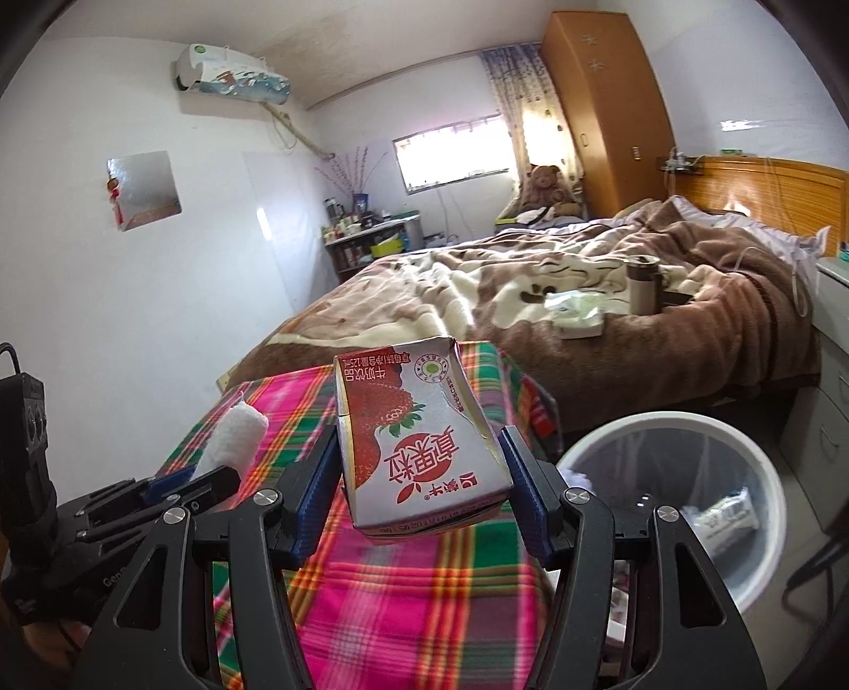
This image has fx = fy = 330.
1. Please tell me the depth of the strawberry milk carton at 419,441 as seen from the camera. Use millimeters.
103 millimeters
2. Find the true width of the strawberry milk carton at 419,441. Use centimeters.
4.8 centimeters
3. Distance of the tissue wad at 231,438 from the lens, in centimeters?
16.6 centimeters
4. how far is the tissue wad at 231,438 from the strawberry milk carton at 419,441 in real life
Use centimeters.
12.8 centimeters
